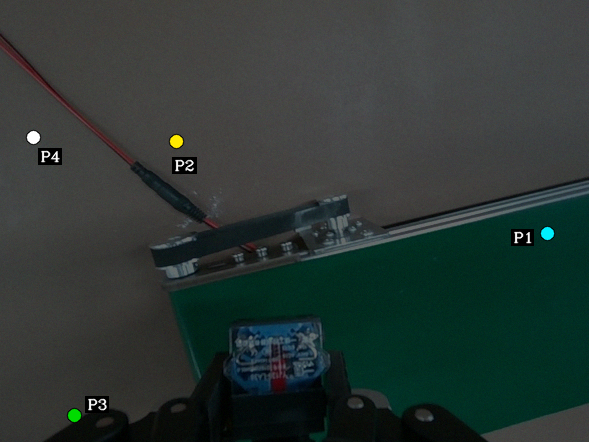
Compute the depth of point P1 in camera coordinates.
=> 9.4 inches.
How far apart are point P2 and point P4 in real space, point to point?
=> 3.6 inches.
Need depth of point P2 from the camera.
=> 10.7 inches.
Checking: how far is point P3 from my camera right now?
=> 11.7 inches.
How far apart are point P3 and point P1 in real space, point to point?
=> 14.2 inches.
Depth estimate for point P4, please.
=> 10.3 inches.
